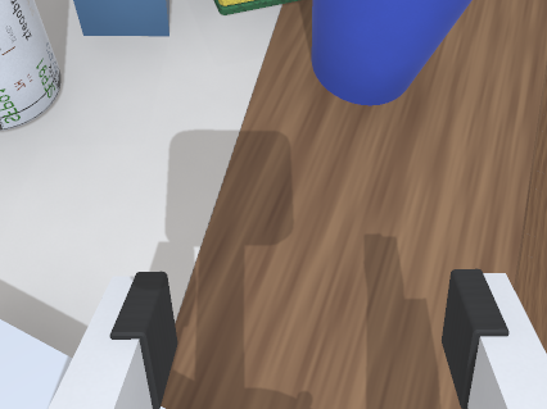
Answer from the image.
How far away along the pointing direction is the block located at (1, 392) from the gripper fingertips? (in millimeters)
The block located at (1, 392) lies ahead of the gripper tips, along the gripper axis, by 10 millimeters.
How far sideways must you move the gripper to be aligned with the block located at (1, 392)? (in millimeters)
The left-right offset of the block located at (1, 392) with respect to the end effector is 91 millimeters left.
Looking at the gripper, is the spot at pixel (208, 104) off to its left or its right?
To bring the tool in line with the spot at pixel (208, 104), nudge it left.
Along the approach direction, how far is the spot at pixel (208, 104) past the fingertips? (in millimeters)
Ignoring sideways offset, the spot at pixel (208, 104) is ahead of the fingertips along the gripper's axis by 150 millimeters.
